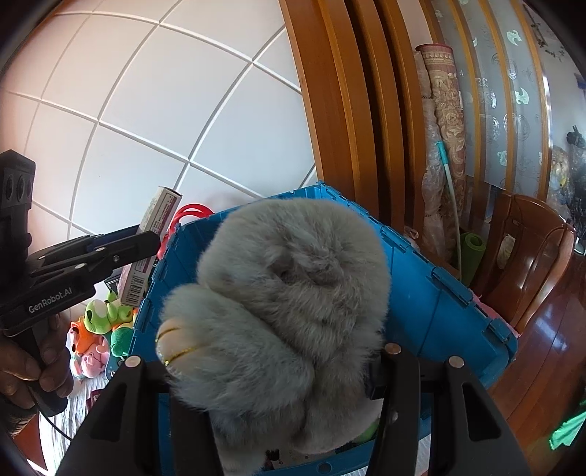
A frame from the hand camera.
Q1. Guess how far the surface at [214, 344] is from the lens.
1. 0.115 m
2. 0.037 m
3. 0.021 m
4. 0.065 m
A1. 4. 0.065 m

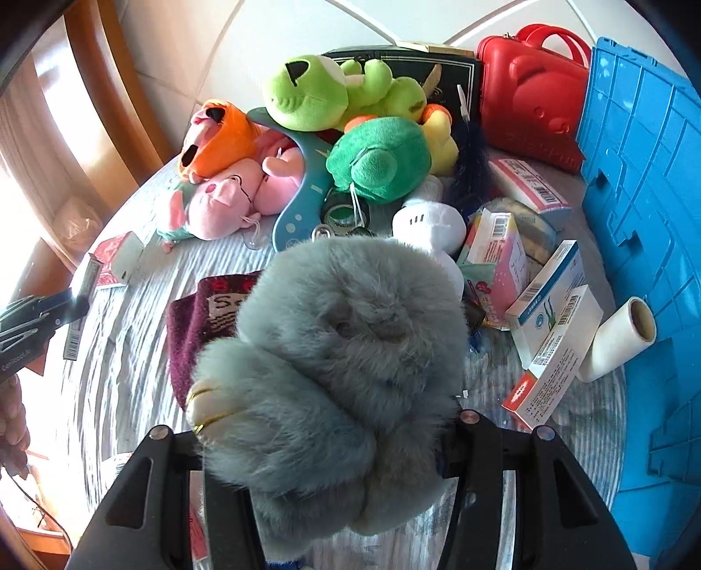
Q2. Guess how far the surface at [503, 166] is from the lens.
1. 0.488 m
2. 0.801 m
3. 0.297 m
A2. 3. 0.297 m

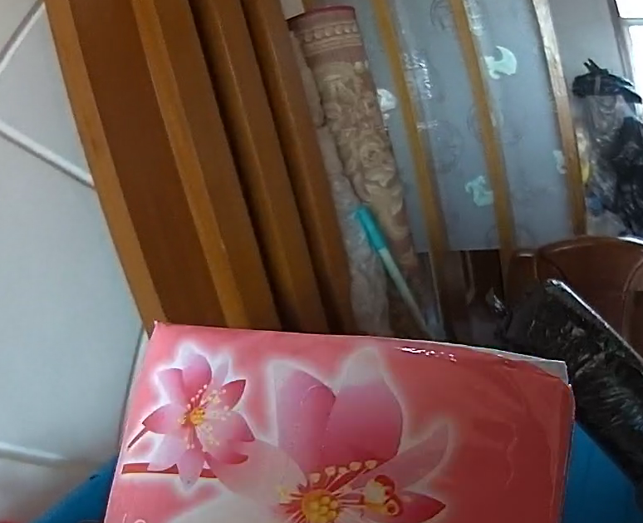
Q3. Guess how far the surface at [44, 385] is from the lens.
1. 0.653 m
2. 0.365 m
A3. 1. 0.653 m

